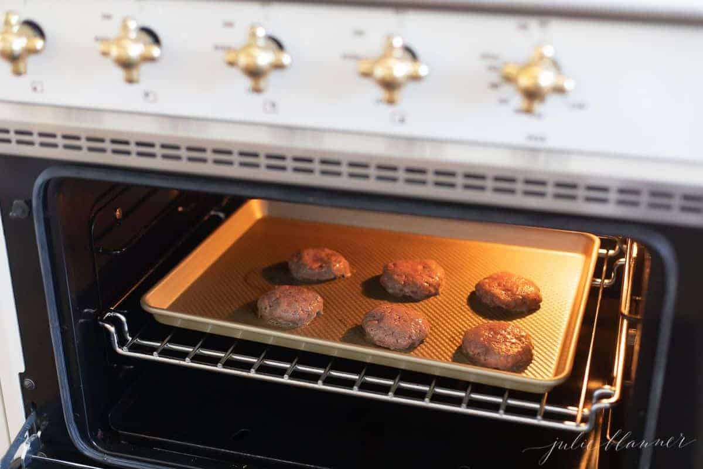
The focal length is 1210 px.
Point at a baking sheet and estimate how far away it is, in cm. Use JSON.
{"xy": [366, 249], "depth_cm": 148.7}
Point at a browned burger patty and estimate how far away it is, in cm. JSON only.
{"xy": [498, 346], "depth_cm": 124.3}
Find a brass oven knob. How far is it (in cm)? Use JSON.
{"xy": [393, 68], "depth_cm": 95.7}
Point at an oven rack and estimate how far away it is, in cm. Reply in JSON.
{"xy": [399, 380], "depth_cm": 125.7}
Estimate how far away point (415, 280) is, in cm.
137.1
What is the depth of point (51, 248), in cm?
115.7
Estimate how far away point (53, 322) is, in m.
1.180
